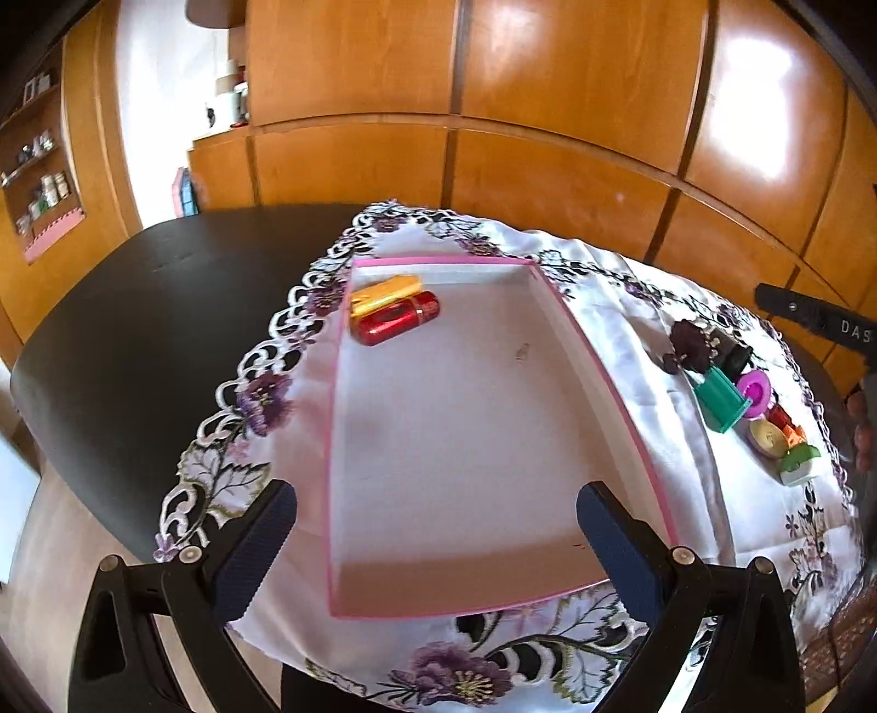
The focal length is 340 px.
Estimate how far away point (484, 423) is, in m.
0.220
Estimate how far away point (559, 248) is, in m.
0.417
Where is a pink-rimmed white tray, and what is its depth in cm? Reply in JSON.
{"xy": [484, 430], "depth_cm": 21.5}
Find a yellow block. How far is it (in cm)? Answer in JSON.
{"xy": [384, 289], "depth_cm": 27.2}
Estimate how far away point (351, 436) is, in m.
0.206
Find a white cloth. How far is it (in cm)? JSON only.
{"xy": [685, 439], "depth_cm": 22.4}
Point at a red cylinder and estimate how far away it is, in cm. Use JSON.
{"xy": [398, 325], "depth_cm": 25.7}
